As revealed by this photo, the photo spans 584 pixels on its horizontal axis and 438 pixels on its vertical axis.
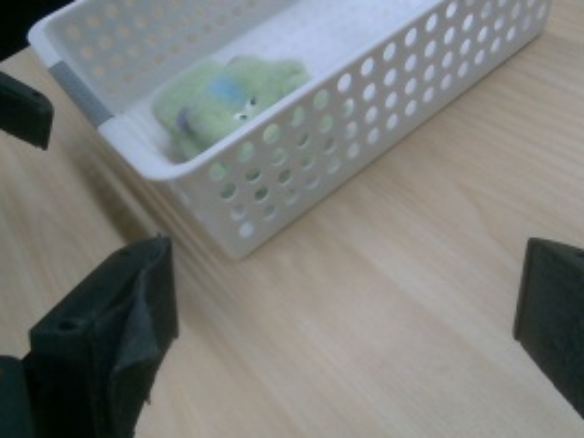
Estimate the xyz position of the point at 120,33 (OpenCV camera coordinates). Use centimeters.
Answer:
(-12.4, -13.5, 34.9)

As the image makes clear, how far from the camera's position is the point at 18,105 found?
20.9 centimetres

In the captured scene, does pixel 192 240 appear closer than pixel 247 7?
Yes

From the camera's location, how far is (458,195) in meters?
0.258

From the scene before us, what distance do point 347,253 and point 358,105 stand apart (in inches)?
3.02

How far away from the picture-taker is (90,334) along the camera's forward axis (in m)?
0.063

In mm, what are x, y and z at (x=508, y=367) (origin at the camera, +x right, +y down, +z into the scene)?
(93, 63, 198)

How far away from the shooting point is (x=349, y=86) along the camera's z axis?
0.741 feet

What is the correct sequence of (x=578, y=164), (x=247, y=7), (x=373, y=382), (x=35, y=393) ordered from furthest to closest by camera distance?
(x=247, y=7) > (x=578, y=164) > (x=373, y=382) > (x=35, y=393)

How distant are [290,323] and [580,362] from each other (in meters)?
0.166

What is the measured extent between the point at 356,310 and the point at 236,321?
6.1cm

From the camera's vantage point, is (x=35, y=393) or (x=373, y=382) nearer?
(x=35, y=393)

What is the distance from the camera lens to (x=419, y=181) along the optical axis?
26.9 centimetres

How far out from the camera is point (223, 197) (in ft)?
0.731

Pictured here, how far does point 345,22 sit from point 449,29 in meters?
0.146

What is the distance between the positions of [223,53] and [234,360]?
26.8 centimetres

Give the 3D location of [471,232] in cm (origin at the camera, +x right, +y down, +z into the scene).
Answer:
(9.3, 0.7, 24.2)

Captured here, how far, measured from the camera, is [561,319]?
0.275 ft

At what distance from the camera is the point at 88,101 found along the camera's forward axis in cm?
24.5

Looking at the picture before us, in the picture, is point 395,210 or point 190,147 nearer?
point 395,210

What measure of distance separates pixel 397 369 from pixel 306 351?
4.3 cm

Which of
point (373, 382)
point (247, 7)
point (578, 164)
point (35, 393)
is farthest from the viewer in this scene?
point (247, 7)

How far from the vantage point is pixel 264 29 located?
404 millimetres
